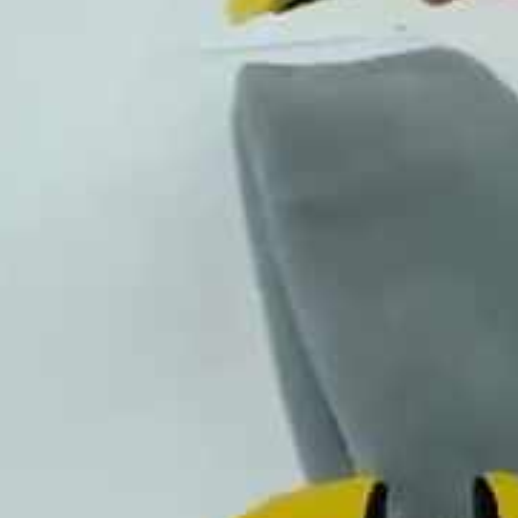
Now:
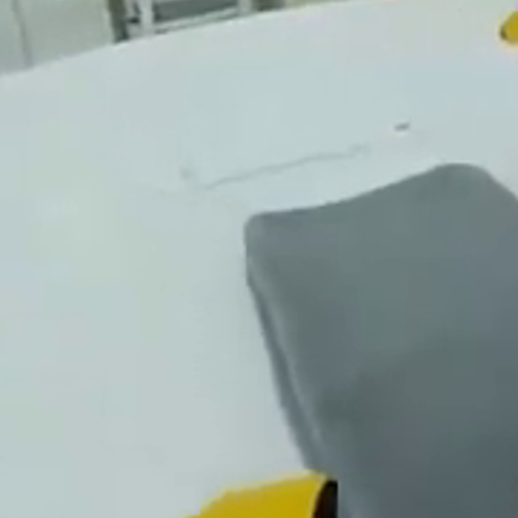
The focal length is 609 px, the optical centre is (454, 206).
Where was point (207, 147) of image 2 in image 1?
[212, 26]
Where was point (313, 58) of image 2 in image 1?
out of view
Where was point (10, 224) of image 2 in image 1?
[10, 73]
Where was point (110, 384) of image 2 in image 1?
[82, 194]
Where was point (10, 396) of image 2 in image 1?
out of view
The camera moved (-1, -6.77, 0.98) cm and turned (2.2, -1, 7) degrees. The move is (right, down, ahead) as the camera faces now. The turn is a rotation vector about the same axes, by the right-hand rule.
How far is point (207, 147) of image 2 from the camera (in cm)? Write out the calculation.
Same point in image 1: (212, 26)
Lens distortion: too large to triangulate
Depth ≈ 53.4 cm
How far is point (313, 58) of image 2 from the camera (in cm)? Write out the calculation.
Same point in image 1: out of view, so can't triangulate
Depth ≈ 76.1 cm
